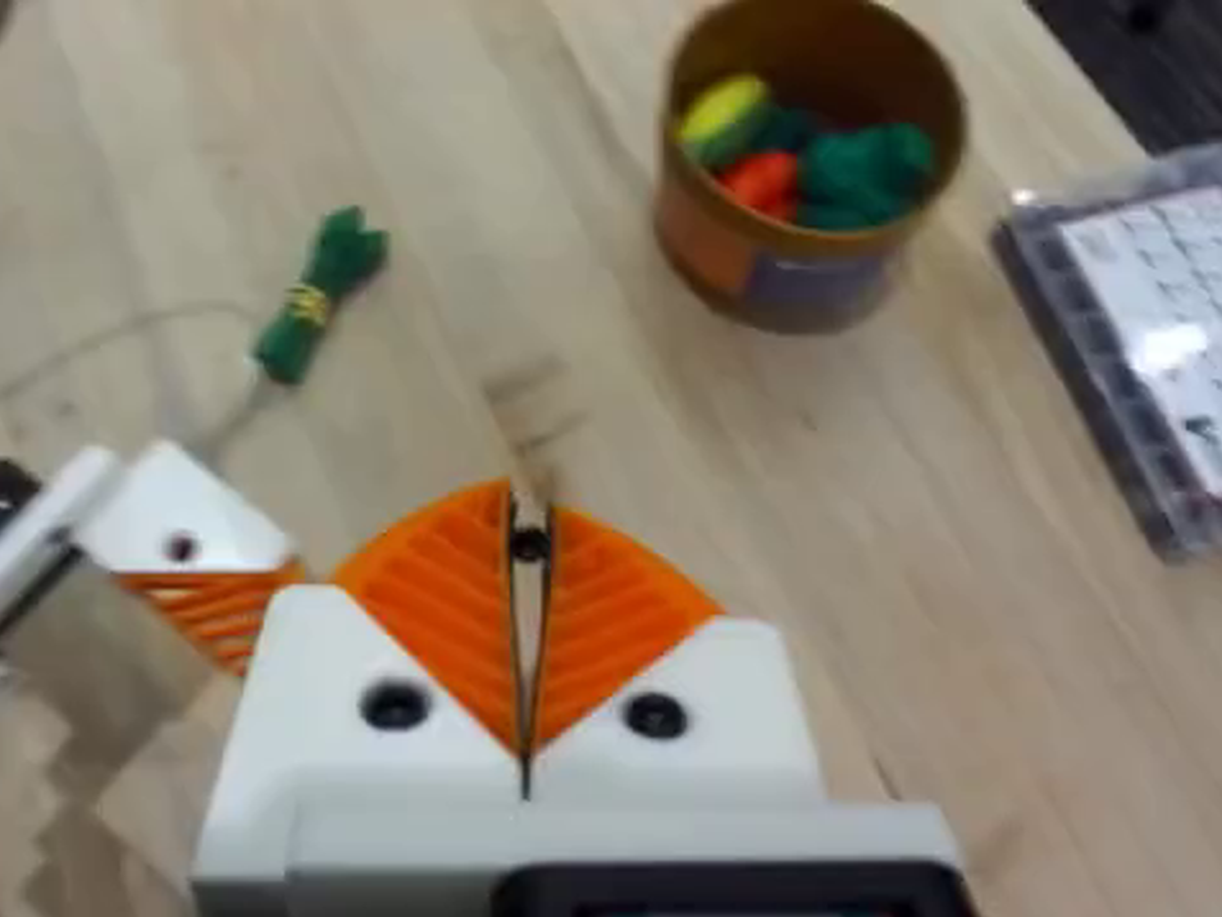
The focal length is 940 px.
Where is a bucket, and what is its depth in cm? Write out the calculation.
Pixel: (808, 154)
Endpoints: (662, 166), (956, 166)
Size in the image = 956 - 662 = 294 px
Actual size ≈ 13.0 cm
Distance = focal length · actual size / size in the image = 940 · 13.0 / 294 = 41.6 cm
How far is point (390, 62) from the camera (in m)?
0.55
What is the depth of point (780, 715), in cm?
13.7
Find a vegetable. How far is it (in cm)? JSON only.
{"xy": [313, 295], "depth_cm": 47.7}
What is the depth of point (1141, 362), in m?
0.45
